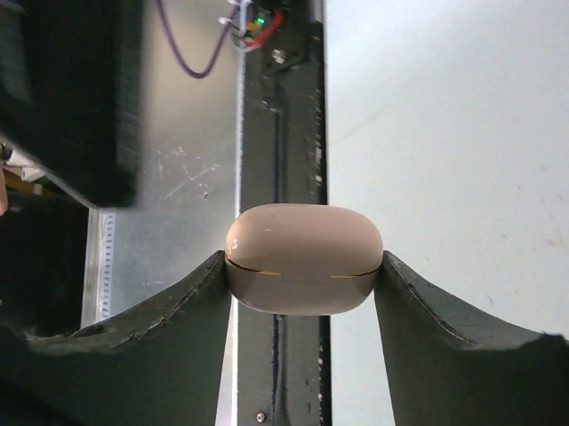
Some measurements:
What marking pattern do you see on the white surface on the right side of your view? Rows of small dark specks
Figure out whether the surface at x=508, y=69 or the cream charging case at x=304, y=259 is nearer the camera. The cream charging case at x=304, y=259.
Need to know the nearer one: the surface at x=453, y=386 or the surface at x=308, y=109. The surface at x=453, y=386.
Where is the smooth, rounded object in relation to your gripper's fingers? It is between the tips of your two gripper fingers.
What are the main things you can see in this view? Rounded pinkish-beige case, black gripper fingers, dark rail, coloured wires, white surface, metal plate
